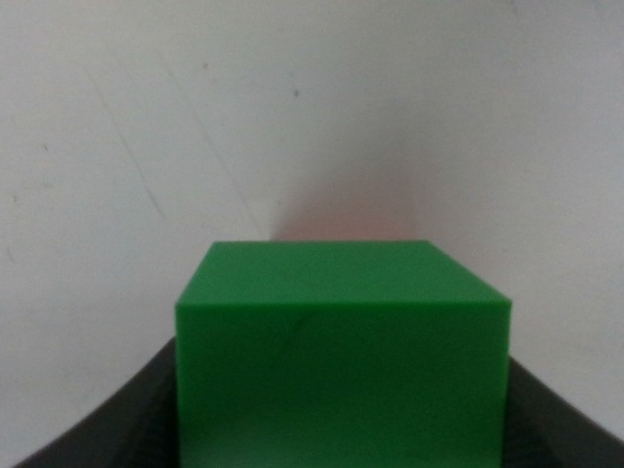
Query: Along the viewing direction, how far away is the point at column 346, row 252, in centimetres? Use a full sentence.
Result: Measured from the camera, the point at column 346, row 252 is 14.9 cm away.
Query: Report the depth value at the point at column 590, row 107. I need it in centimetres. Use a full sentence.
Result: Along the camera's viewing axis, the point at column 590, row 107 is 19.2 cm out.
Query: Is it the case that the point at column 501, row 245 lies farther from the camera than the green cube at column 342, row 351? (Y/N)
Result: Y
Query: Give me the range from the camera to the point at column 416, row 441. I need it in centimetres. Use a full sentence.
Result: Relative to the camera, the point at column 416, row 441 sits at a depth of 10.1 cm.
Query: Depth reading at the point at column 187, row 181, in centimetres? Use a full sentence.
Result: The distance between the lens and the point at column 187, row 181 is 19.0 cm.
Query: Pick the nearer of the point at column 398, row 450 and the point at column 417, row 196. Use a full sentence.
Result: Comparing the point at column 398, row 450 with the point at column 417, row 196, the nearer to the camera is the point at column 398, row 450.
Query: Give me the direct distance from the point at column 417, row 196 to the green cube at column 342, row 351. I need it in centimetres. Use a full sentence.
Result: The distance separating the point at column 417, row 196 and the green cube at column 342, row 351 is roughly 10.5 cm.
